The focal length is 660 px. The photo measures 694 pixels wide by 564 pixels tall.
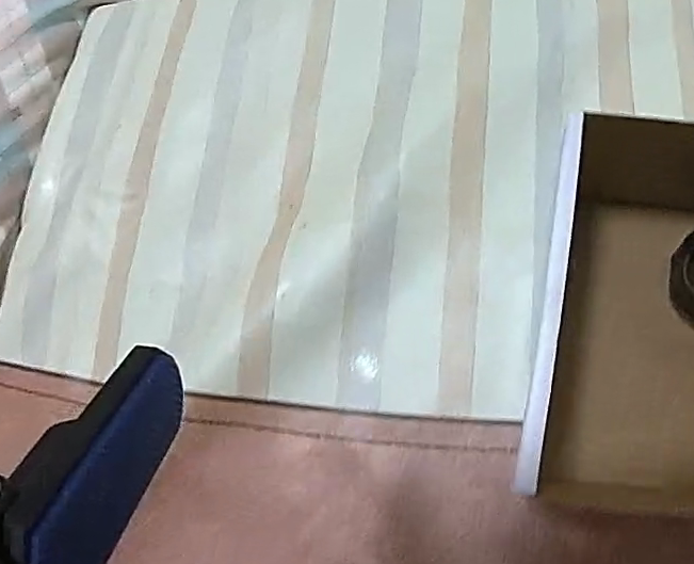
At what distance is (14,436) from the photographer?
288 millimetres

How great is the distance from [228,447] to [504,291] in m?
0.129

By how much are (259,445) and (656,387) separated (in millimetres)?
157

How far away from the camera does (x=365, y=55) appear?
29.8 centimetres

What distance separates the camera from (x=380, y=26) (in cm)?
30.1

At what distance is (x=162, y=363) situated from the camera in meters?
0.111

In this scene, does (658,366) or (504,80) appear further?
(504,80)

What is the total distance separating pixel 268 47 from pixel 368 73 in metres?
0.057

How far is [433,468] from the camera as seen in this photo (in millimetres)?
245

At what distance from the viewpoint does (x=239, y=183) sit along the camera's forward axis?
29.5 cm

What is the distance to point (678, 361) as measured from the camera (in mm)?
230

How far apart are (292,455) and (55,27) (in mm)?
269

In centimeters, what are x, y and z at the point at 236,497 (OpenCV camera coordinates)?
(-4.7, 8.9, 25.7)

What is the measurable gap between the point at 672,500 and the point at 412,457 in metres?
0.100

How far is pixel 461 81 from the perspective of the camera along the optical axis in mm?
280

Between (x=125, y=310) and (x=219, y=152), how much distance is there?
0.283 feet

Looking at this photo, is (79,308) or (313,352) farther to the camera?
(79,308)

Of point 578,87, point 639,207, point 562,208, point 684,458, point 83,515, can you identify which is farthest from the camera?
point 578,87

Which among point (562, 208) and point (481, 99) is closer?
point (562, 208)

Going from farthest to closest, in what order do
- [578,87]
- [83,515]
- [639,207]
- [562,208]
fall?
1. [578,87]
2. [639,207]
3. [562,208]
4. [83,515]

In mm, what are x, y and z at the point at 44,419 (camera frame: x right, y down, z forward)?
(-145, 70, 286)

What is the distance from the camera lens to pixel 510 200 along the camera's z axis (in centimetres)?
26.2

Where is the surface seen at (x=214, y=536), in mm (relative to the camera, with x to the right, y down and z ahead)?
(-57, 107, 255)
